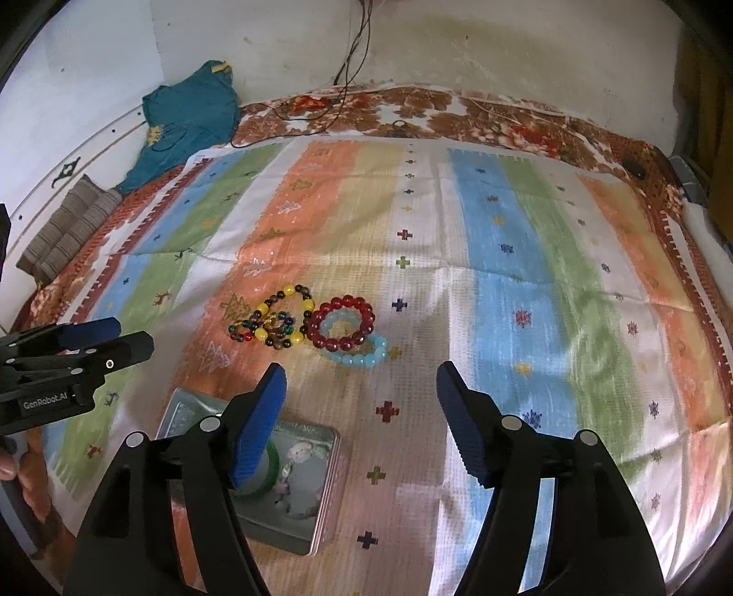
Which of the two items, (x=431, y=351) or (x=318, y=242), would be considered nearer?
(x=431, y=351)

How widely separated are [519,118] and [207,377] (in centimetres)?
91.4

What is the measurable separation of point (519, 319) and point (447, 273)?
0.096 metres

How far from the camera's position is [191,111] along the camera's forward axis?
2.193ft

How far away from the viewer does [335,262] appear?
0.339m

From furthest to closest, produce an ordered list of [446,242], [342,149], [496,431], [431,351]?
[342,149], [446,242], [431,351], [496,431]

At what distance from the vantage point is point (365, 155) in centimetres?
52.3

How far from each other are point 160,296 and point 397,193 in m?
0.394

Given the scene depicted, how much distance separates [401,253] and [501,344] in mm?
158

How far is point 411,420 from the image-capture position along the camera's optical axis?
0.219 meters

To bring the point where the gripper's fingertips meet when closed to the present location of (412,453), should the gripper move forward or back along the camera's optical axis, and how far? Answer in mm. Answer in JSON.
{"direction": "forward", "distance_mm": 68}

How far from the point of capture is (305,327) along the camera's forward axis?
11.30 inches

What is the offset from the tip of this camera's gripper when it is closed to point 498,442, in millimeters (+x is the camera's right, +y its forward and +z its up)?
(38, -61, -5)

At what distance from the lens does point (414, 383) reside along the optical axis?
0.787 feet

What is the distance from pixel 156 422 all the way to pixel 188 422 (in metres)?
0.078

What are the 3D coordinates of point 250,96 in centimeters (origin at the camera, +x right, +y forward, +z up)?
(-44.0, 80.1, 77.7)

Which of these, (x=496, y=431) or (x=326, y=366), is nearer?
(x=496, y=431)

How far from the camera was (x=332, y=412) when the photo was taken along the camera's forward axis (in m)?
0.234

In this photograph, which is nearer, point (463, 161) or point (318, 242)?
point (318, 242)

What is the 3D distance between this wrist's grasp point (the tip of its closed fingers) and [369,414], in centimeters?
11.8

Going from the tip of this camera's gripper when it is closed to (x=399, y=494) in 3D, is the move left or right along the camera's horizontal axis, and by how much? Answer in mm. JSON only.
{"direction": "right", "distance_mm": 24}

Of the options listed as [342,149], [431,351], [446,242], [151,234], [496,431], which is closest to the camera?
[496,431]

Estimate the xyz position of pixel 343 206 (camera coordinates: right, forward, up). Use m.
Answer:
(-0.033, 0.412, 0.141)

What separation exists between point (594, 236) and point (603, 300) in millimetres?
155

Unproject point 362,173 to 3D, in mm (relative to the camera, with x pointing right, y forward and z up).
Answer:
(-6, 472, 226)

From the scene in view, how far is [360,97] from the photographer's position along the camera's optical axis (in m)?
0.720

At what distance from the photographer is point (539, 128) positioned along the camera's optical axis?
56.9 centimetres
